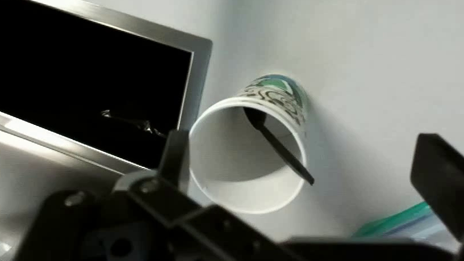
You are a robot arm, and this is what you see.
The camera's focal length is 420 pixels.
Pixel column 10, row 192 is 9.3 cm above the countertop.
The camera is 38.0 cm above the countertop.
